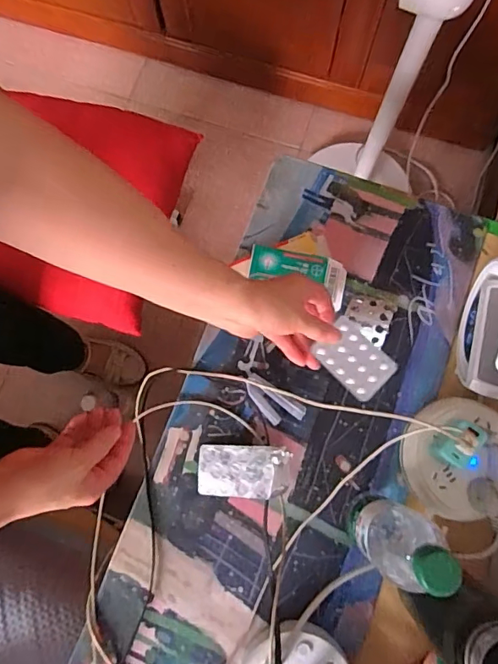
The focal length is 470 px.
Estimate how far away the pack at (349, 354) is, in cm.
51.8
